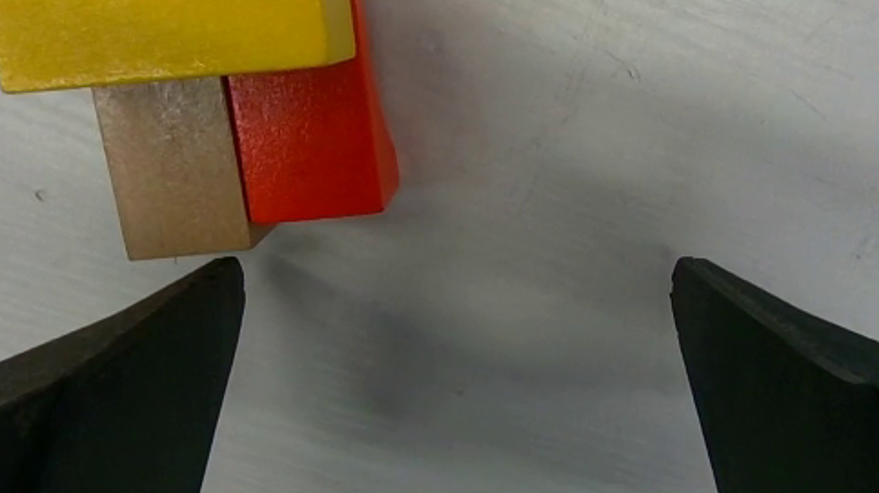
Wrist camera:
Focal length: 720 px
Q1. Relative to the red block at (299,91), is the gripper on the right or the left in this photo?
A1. right

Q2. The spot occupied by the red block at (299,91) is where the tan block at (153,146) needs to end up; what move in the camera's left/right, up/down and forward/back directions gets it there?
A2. 2.7 centimeters right, 1.0 centimeters up, 0.3 centimeters back

